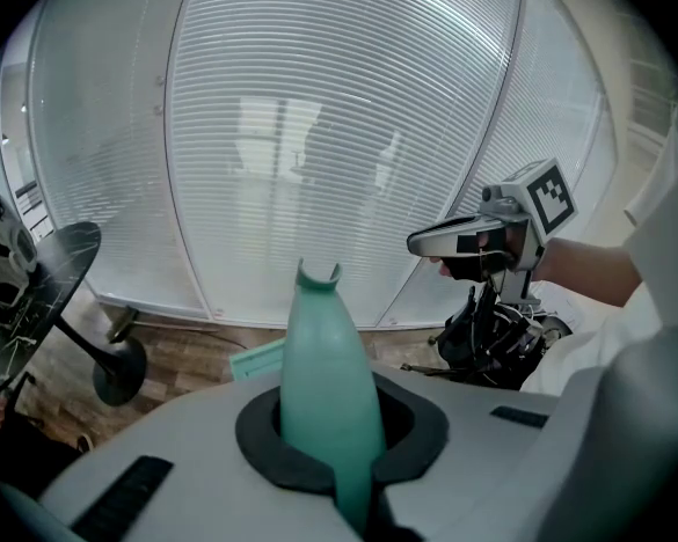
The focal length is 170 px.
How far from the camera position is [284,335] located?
3.424 ft

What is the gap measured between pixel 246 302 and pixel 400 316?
103.7 cm

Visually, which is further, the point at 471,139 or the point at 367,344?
the point at 367,344

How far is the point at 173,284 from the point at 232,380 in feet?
1.998

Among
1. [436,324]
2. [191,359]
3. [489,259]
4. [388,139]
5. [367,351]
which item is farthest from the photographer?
[436,324]

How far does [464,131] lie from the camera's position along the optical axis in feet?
1.603

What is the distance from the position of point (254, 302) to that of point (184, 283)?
0.392 meters

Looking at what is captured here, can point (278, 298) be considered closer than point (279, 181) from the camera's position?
No

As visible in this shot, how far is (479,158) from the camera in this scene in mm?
552

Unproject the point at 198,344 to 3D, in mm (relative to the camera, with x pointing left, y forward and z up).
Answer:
(828, 818, -435)

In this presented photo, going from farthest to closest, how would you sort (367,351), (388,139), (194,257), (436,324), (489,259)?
(436,324), (367,351), (194,257), (388,139), (489,259)

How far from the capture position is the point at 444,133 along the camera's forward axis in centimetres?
49.8

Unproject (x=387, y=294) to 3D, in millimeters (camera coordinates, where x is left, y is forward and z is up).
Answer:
(-296, 1036, -144)

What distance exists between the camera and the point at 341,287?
0.933 metres

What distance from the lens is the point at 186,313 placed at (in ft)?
2.894

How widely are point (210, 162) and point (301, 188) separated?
332 millimetres

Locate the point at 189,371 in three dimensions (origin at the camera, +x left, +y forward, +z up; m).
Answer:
(0.811, 0.691, -0.545)

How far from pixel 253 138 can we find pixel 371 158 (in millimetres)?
395

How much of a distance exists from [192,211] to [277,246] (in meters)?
0.369

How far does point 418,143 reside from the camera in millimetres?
521

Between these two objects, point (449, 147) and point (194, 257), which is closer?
point (449, 147)

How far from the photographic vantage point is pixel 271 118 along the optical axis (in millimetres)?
413

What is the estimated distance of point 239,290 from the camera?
0.834 meters
